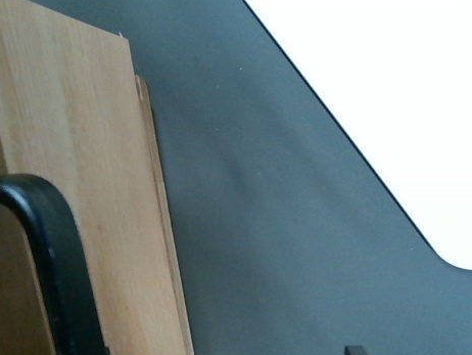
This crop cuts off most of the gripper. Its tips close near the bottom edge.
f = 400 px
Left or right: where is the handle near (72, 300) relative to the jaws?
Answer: Left.
